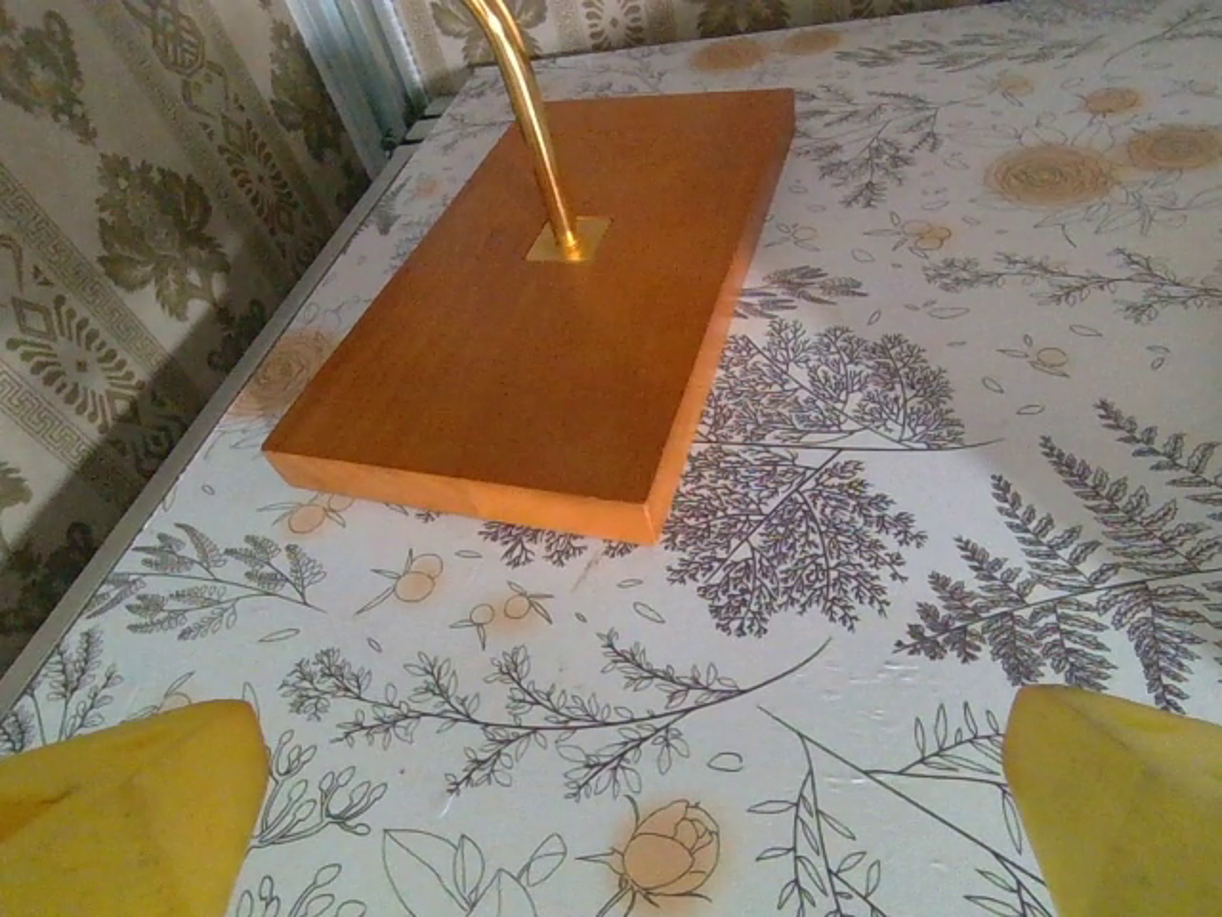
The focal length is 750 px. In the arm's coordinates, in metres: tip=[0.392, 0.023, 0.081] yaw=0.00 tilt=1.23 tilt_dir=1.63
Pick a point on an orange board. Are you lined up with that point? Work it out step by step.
Orange board: at (506, 386)
Going straight down, the gripper lands at: (692, 873)
Gap right in the picture ≈ -0.041 m
Gap up in the picture ≈ 0.122 m
Picture right, in the arm's axes = (cos(yaw), sin(yaw)) = (cos(0.00), sin(0.00)) = (1.000, 0.000)
Picture up, in the arm's axes = (-sin(yaw), cos(yaw)) = (0.000, 1.000)
Move = gap right * picture right + gap up * picture up = -0.041 * (1.000, 0.000) + 0.122 * (0.000, 1.000) = (-0.041, 0.122) m
Goal = tip + move = (0.392, 0.023) + (-0.041, 0.122) = (0.351, 0.145) m
Length of the move = sqrt((-0.041)^2 + 0.122^2) = 0.129 m
Lined up (within 0.02 m)? 0.129 >= 0.02, so no
